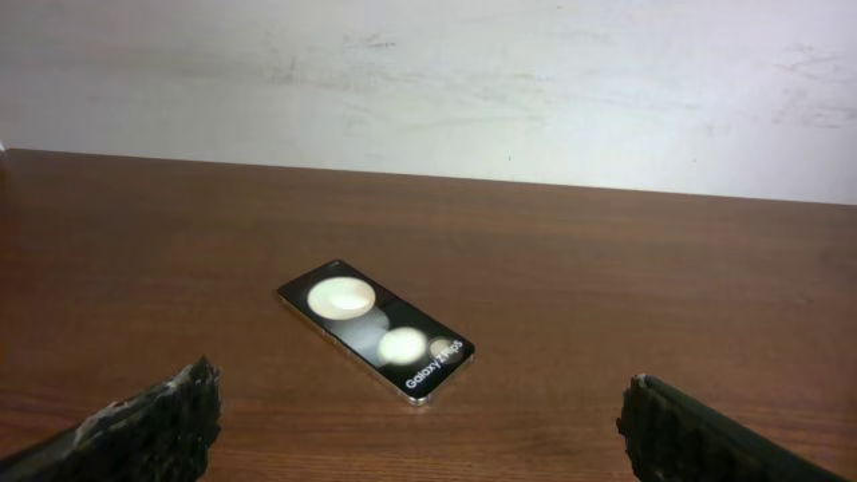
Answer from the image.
Measured from the camera, the phone located at (406, 347) is 13.0 inches away.
To grasp the phone located at (406, 347), the jaws have to slide left.
